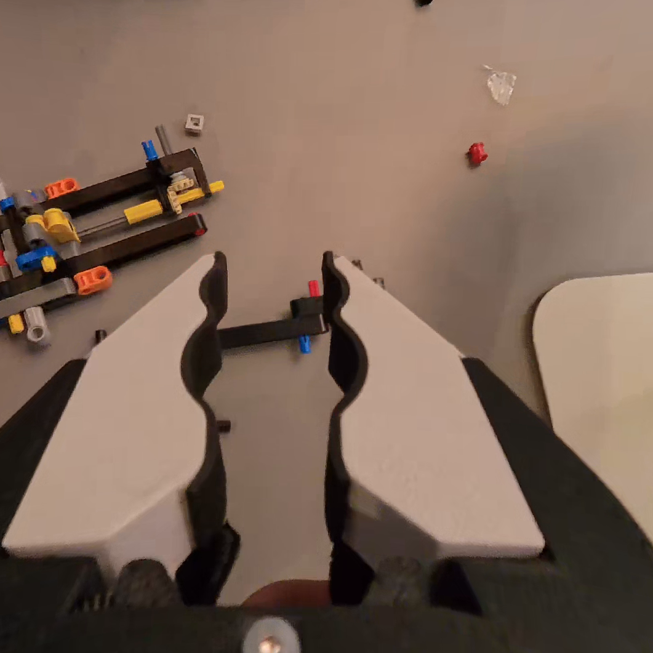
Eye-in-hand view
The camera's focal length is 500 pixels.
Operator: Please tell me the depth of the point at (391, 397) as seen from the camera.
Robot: 87 millimeters
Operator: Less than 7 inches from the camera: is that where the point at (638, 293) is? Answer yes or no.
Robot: no
